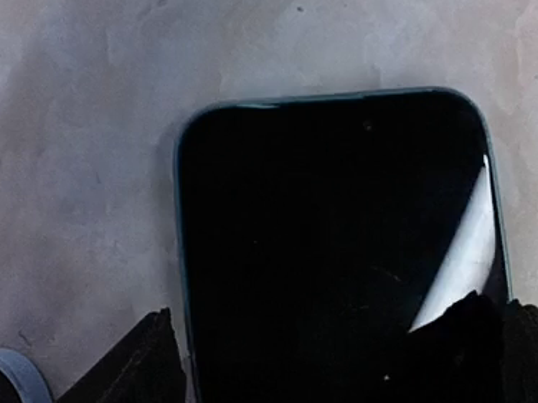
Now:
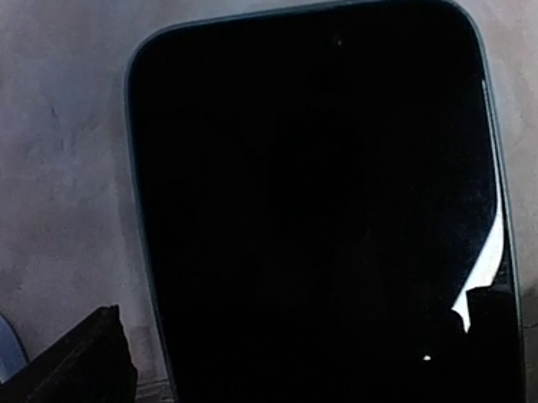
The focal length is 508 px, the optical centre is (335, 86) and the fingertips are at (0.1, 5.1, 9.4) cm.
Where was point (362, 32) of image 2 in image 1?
[386, 119]
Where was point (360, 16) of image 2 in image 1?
[386, 105]
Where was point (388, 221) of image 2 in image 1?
[406, 280]
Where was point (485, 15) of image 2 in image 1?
[489, 103]
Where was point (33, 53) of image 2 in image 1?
[78, 122]
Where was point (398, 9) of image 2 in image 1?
[418, 100]
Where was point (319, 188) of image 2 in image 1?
[347, 250]
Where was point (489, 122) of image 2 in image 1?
[493, 196]
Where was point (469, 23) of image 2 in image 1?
[477, 113]
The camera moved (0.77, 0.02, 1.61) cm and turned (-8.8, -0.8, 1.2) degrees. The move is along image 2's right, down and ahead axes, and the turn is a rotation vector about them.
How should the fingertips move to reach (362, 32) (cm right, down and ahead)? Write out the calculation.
In image 1: (386, 119)
Lens distortion: small
Without the rotation = (386, 119) rotated by (8.8, 0.8, -1.2) degrees = (393, 40)
Disparity in x = 393 - 362 = 31 px
Pixels from centre = 393 - 335 = 58 px
Depth = (focal length · move right - pixels from centre · move ahead) / disparity = (508 · 0.77 - 58 · 1.61) / 31 = (391.16 - 93.38) / 31 = 297.78 / 31 = 9.6 cm
Right of the camera = (x - centre x) · depth / focal length = (362 - 335) · 9.6 / 508 = 0.5 cm
Down from the camera = (y - centre y) · depth / focal length = (32 - 86) · 9.6 / 508 = -1.0 cm
Offset = (right, down, depth) - fingertips = (0.5, -1.0, 9.6) - (0.1, 5.1, 9.4) = (0.4, -6.1, 0.2) cm
Between the fingers? no
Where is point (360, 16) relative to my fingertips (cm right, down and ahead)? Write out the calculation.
In image 1: (386, 105)
Lens distortion: small
Without the rotation = (386, 105) rotated by (8.8, 0.8, -1.2) degrees = (393, 26)
Disparity in x = 393 - 360 = 33 px
Pixels from centre = 393 - 335 = 58 px
Depth = (focal length · move right - pixels from centre · move ahead) / disparity = (508 · 0.77 - 58 · 1.61) / 33 = (391.16 - 93.38) / 33 = 297.78 / 33 = 9.0 cm
Right of the camera = (x - centre x) · depth / focal length = (360 - 335) · 9.0 / 508 = 0.4 cm
Down from the camera = (y - centre y) · depth / focal length = (16 - 86) · 9.0 / 508 = -1.2 cm
Offset = (right, down, depth) - fingertips = (0.4, -1.2, 9.0) - (0.1, 5.1, 9.4) = (0.3, -6.3, -0.4) cm
Between the fingers? no
